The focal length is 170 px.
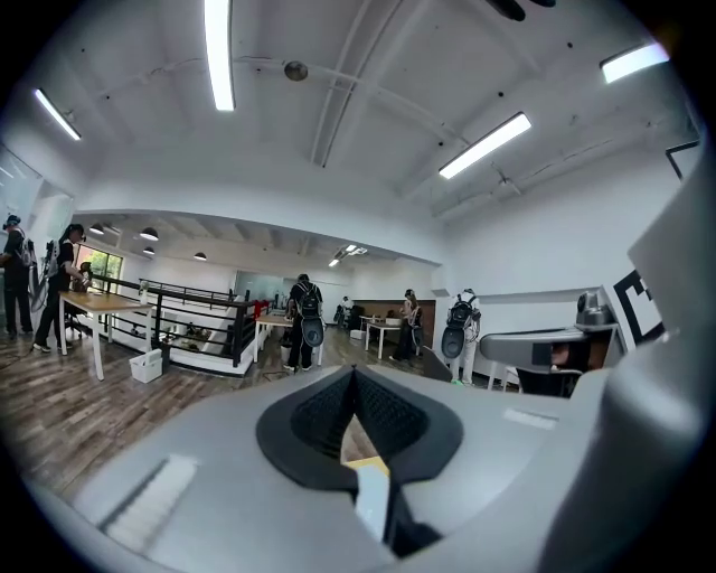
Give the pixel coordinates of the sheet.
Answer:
(370,499)

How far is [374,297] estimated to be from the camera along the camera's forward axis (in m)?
6.101

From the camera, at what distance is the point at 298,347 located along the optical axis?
2507 millimetres

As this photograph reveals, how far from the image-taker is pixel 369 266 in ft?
21.066

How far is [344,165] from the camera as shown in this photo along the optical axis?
8.487 feet

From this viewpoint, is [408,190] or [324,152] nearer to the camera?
[324,152]

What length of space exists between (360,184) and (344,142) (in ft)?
2.653

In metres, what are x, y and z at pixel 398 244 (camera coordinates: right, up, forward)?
(0.790, 0.737, 2.979)

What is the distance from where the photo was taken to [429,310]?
3.991 meters

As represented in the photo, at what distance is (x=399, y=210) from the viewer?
3.088 m

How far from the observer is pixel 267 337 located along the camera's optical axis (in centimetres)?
411.1

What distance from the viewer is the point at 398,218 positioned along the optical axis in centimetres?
305.5

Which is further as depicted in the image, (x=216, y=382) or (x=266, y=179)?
(x=266, y=179)

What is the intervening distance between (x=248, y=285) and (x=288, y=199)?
14.586 ft

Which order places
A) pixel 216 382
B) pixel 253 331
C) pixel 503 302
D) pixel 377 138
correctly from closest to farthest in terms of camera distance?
1. pixel 216 382
2. pixel 377 138
3. pixel 503 302
4. pixel 253 331

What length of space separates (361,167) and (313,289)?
226.7cm

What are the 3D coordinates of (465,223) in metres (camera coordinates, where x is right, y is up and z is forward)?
(2.365, 1.321, 3.129)

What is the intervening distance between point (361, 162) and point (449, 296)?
119.88 inches
